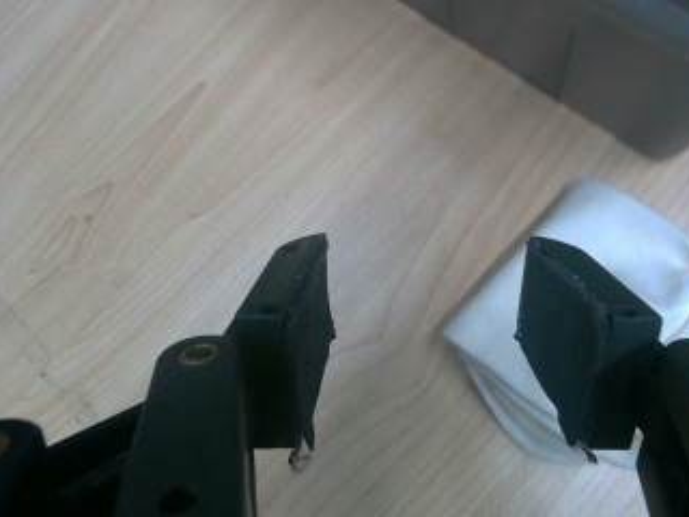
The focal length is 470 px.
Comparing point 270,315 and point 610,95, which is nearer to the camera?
point 270,315

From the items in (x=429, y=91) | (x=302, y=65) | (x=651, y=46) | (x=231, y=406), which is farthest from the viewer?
(x=302, y=65)

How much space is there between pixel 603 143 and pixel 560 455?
0.430 feet

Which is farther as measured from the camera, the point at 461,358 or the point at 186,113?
the point at 186,113

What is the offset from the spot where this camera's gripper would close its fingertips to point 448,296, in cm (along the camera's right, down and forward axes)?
(2.6, 0.9, 8.5)

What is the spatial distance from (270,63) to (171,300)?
5.20 inches

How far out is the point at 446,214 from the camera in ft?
0.68

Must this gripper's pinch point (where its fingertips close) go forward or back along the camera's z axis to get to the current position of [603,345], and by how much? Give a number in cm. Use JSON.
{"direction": "back", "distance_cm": 4.2}

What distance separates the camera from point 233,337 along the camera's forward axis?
0.08 m

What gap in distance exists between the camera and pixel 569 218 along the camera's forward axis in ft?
0.57

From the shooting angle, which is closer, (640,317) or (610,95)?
(640,317)

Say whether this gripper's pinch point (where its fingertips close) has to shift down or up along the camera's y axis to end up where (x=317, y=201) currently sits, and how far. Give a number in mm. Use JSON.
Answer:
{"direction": "up", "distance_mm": 35}

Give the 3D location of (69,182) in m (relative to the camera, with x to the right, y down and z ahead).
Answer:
(-0.149, -0.042, 0.266)

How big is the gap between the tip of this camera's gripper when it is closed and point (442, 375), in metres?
0.09

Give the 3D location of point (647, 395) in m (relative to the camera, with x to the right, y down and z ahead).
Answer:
(0.048, 0.022, 0.069)

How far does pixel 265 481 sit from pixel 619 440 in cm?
16.1

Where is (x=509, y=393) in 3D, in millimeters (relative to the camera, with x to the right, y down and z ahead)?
(59, 48, 163)

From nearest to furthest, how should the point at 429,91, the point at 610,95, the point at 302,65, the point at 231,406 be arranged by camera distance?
1. the point at 231,406
2. the point at 610,95
3. the point at 429,91
4. the point at 302,65

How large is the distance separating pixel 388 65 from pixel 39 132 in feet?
0.67

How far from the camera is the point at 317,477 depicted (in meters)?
0.19

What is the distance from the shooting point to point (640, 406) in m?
0.07

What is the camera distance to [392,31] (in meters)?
0.24

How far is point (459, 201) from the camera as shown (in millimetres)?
206

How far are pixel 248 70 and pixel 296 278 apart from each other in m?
0.20

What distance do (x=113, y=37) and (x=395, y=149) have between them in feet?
0.62

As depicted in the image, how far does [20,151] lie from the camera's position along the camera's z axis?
0.28 metres

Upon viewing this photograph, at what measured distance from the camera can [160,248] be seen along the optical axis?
0.791 ft
